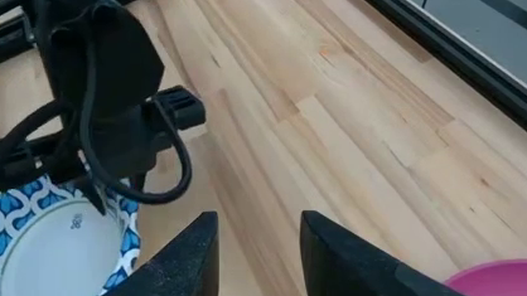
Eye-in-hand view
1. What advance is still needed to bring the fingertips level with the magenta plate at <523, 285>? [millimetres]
Still 138mm.
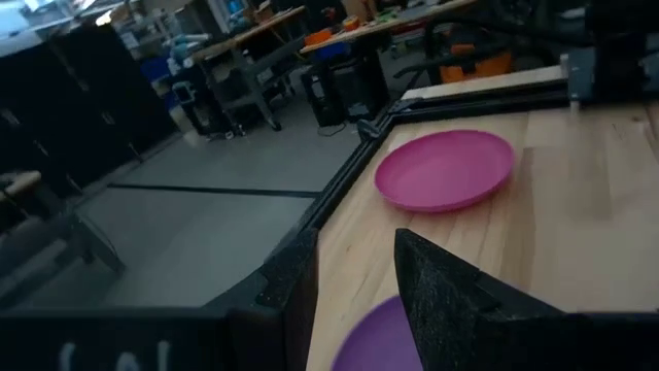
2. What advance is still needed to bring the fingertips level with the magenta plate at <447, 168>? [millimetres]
Still 394mm.
